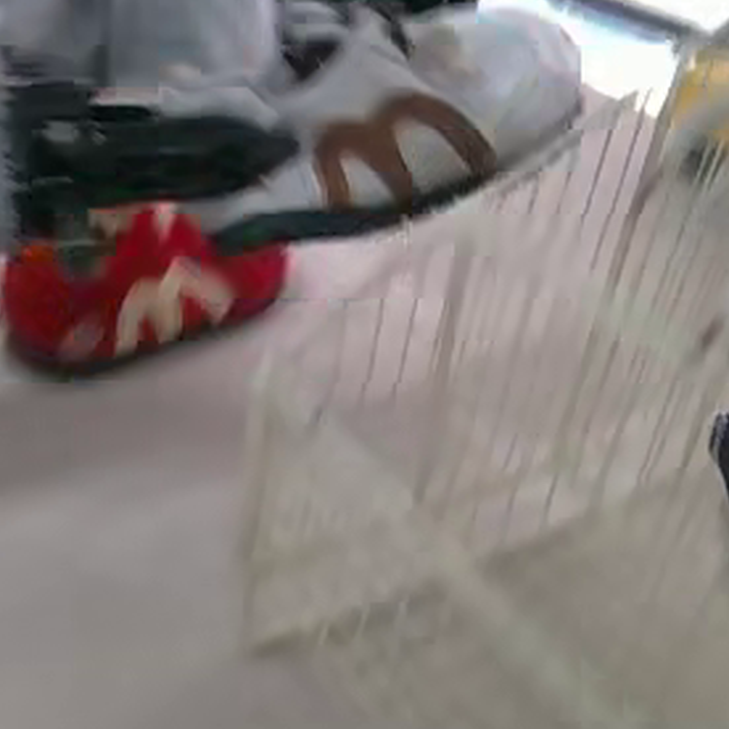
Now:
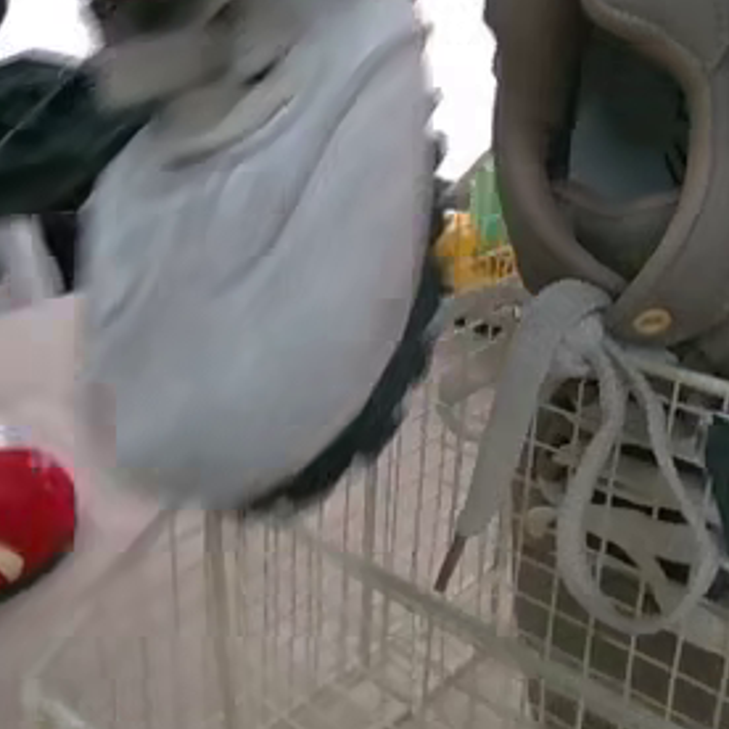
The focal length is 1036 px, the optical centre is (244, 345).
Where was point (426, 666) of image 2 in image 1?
[611, 479]
